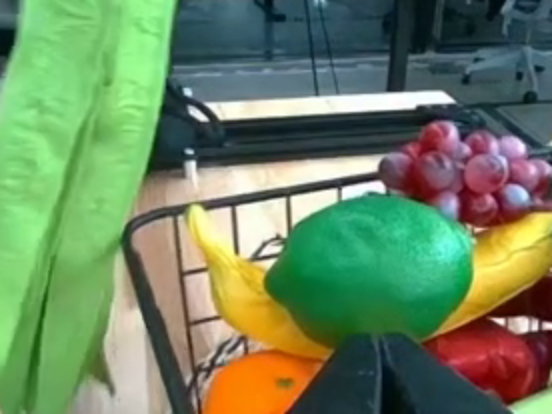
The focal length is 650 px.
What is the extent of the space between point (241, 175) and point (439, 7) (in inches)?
122.26

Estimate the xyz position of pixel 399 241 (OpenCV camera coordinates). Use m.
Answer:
(0.044, 0.012, 0.226)

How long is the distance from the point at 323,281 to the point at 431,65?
11.184ft

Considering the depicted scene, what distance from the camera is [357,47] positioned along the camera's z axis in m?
3.550

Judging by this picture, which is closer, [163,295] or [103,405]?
[103,405]

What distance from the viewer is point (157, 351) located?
0.779 ft

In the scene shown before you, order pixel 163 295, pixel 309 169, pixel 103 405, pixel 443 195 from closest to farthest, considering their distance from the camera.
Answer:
pixel 443 195 < pixel 103 405 < pixel 163 295 < pixel 309 169

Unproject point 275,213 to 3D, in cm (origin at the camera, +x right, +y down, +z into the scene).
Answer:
(0.0, 0.6, 55.9)

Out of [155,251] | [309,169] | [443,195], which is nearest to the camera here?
[443,195]

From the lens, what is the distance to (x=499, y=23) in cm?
341.6

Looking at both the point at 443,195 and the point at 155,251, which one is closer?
the point at 443,195

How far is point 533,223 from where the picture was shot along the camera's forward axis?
0.263 metres

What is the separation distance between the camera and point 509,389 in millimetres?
242

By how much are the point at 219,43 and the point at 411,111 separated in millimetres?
2922

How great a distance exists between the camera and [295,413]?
0.241 ft

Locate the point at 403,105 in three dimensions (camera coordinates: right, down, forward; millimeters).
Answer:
(157, -124, 793)

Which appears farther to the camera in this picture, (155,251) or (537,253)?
(155,251)

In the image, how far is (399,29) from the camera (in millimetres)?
2488

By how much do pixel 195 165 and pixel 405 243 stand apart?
42.0 centimetres

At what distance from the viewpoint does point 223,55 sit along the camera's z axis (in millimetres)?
3533

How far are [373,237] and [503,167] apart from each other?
8.0 cm

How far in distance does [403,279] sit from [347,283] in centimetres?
1.9

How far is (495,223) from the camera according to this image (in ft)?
0.875
